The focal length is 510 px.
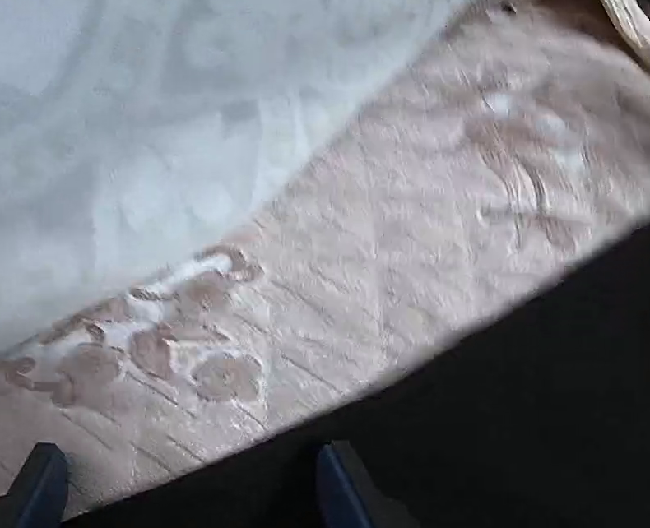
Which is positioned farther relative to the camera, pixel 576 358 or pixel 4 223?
pixel 576 358

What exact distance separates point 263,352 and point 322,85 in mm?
90

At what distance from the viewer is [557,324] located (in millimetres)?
141

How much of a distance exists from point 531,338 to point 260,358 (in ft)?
0.256

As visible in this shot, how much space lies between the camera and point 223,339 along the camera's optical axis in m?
0.132

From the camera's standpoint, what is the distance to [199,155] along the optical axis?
0.451 ft

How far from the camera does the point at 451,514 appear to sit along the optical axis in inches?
4.23

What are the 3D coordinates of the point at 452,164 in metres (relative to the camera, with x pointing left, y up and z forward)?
(-0.049, 0.038, 0.186)

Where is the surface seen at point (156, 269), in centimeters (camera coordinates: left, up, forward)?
(4.8, -0.1, 14.1)

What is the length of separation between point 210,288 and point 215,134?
0.044 meters

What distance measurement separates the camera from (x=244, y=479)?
0.361ft

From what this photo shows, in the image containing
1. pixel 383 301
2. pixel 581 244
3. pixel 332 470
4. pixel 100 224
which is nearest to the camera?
pixel 332 470

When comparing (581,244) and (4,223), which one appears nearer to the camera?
(4,223)

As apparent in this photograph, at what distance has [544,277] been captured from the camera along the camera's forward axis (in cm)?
15.9

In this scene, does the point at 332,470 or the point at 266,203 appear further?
the point at 266,203

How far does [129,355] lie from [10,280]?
1.49 inches

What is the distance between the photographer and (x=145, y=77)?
114mm

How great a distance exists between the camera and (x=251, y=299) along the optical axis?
141 millimetres

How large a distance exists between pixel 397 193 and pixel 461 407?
77 millimetres

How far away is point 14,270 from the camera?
0.363 feet

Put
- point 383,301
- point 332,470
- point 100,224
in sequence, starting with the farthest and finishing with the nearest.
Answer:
point 383,301
point 100,224
point 332,470

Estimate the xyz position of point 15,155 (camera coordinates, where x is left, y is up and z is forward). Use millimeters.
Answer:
(68, 27, 98)

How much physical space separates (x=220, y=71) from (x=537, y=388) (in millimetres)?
120
